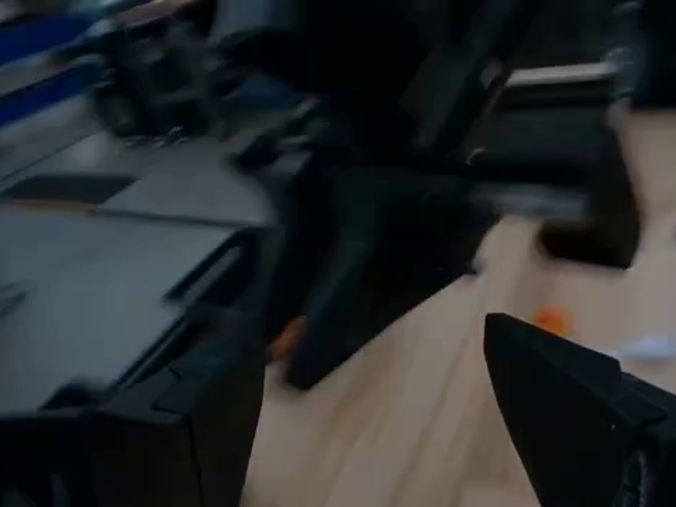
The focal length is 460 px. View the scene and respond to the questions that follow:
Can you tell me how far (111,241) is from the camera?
2.603 m

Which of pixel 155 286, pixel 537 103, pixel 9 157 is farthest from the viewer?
pixel 9 157

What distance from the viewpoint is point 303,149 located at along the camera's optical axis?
7.31 inches

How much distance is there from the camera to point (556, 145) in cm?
11.0

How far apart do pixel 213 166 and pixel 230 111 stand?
2.702ft

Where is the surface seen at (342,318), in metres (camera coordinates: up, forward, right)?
(-0.021, 0.148, 0.002)

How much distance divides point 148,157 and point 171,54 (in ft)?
2.799

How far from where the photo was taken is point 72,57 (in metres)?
3.710

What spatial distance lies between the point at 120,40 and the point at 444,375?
4.022 meters

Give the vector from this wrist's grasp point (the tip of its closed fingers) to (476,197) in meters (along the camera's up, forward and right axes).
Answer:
(0.037, 0.032, 0.029)

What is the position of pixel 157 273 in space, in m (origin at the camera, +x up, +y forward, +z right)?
(-0.097, 2.184, -0.853)

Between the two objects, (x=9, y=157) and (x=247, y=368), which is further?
(x=9, y=157)

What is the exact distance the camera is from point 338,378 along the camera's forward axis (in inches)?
13.03

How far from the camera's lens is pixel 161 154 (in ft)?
12.296

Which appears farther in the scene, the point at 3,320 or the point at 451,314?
the point at 3,320

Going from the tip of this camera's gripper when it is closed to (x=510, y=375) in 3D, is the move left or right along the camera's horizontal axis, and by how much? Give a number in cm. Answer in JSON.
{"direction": "right", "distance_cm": 2.2}

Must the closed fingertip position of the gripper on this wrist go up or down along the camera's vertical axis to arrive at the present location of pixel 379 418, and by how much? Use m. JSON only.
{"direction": "down", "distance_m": 0.088}

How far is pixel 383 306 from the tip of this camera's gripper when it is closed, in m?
0.046

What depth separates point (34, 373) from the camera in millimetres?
1776

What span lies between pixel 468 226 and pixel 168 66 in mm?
4178

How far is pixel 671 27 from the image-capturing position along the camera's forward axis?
1.654ft

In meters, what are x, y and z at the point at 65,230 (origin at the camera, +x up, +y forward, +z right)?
(0.145, 2.898, -1.701)

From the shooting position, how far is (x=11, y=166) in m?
4.336

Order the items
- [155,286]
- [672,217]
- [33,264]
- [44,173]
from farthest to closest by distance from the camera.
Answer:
[44,173] → [33,264] → [155,286] → [672,217]

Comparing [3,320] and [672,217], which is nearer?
[672,217]

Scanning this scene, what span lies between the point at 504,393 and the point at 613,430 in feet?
0.107

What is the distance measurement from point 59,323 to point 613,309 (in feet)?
7.343
